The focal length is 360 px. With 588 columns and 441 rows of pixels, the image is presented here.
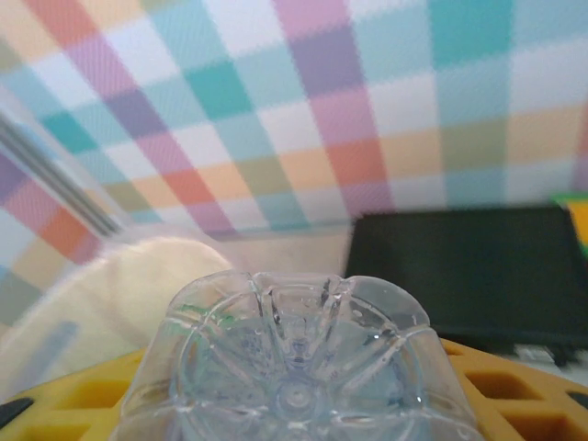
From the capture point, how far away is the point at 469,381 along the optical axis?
0.068 m

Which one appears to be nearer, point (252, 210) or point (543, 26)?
point (543, 26)

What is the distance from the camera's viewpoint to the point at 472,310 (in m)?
0.429

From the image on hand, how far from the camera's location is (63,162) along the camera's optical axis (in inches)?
30.02

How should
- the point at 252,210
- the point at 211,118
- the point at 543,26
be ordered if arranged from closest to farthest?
the point at 543,26
the point at 211,118
the point at 252,210

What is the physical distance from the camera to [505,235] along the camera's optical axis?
478 mm

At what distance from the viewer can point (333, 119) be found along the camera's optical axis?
1.801 ft

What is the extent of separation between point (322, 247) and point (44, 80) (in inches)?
22.04

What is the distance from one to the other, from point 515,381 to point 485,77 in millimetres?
487

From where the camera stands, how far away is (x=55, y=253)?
2.599 feet

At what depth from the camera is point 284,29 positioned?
46.4 cm

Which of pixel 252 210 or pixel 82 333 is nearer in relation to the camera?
pixel 82 333

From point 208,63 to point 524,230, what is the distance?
0.495 m

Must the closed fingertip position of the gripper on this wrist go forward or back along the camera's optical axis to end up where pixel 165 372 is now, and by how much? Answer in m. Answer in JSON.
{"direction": "back", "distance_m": 0.019}

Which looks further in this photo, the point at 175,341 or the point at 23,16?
the point at 23,16

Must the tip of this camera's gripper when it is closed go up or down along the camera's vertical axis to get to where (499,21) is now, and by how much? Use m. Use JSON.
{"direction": "up", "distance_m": 0.263}

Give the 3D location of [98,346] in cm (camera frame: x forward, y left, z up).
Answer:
(39.1, 20.9, -13.7)

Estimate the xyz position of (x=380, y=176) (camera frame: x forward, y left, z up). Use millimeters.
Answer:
(611, -154, 76)

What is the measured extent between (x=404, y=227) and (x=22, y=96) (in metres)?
0.703

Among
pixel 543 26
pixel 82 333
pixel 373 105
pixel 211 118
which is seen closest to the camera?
pixel 82 333

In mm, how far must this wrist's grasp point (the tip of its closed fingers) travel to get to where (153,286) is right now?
335

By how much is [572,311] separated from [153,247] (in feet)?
1.474

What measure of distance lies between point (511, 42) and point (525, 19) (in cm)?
2.5

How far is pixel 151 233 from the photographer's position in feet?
1.170

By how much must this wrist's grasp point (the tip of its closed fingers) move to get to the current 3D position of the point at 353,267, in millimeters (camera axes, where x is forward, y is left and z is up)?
(439, -92, -33)

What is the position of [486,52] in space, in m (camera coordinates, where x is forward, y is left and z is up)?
(0.434, -0.239, 0.205)

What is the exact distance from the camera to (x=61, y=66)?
0.578m
